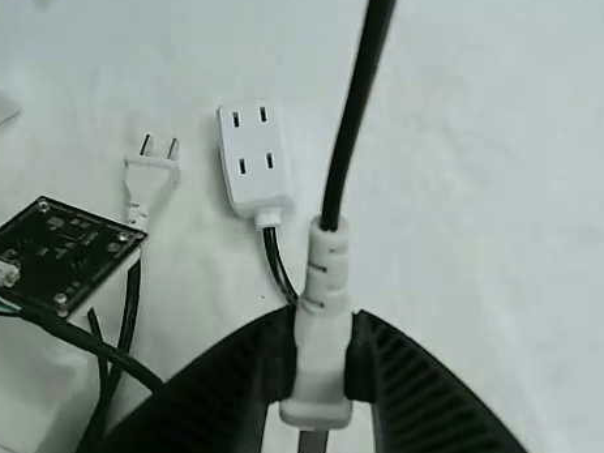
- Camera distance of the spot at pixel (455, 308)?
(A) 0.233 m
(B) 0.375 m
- (A) 0.233 m
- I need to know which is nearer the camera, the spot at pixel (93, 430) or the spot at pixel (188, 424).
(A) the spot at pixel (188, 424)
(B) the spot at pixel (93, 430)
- (A) the spot at pixel (188, 424)
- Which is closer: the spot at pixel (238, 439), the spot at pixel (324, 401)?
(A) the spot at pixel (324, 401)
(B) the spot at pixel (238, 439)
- (B) the spot at pixel (238, 439)
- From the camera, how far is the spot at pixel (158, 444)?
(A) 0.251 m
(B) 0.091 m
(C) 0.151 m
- (B) 0.091 m
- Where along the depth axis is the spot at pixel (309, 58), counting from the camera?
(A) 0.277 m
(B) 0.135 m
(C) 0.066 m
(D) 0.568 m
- (A) 0.277 m
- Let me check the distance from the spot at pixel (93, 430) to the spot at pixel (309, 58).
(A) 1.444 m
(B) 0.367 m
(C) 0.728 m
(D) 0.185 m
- (D) 0.185 m
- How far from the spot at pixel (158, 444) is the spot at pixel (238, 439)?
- 0.012 m
